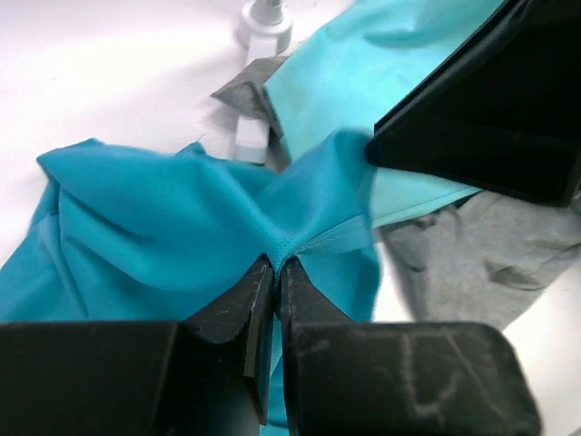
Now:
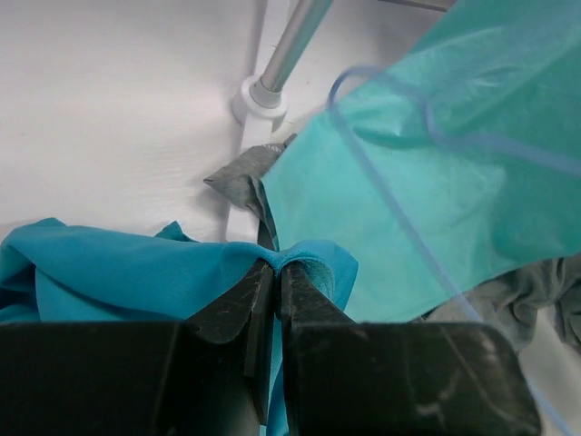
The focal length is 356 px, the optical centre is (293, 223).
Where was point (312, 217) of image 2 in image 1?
[321, 117]
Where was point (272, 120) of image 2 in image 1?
[277, 37]
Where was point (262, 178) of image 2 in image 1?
[265, 83]
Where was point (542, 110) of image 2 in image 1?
out of view
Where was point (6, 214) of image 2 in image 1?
[46, 143]
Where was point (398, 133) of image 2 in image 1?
[411, 27]
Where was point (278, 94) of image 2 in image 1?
[278, 7]
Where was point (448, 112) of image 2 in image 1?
out of view
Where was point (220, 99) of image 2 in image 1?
[226, 29]
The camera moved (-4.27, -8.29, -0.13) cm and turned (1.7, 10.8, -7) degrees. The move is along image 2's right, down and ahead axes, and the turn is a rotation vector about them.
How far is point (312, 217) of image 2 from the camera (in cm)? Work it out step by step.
In image 1: (321, 117)
Lens distortion: small
With the camera's turn undone = (321, 117) rotated by (-1.7, -10.8, 7) degrees = (266, 129)
Disparity in y = 129 − 217 = -88 px
Pixels from centre = 129 − 223 = -94 px
Depth = (focal length × move down − pixels from centre × move ahead) / disparity = (356 × (-8.29) − (-94) × (-0.13)) / (-88) = (-2951.24 − 12.22) / (-88) = -2963.46 / (-88) = 33.7 cm
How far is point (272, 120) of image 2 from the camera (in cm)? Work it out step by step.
In image 1: (277, 37)
Lens distortion: small
With the camera's turn undone = (277, 37) rotated by (-1.7, -10.8, 7) degrees = (232, 42)
Disparity in y = 42 − 120 = -78 px
Pixels from centre = 42 − 223 = -181 px
Depth = (focal length × move down − pixels from centre × move ahead) / disparity = (356 × (-8.29) − (-181) × (-0.13)) / (-78) = (-2951.24 − 23.53) / (-78) = -2974.77 / (-78) = 38.1 cm
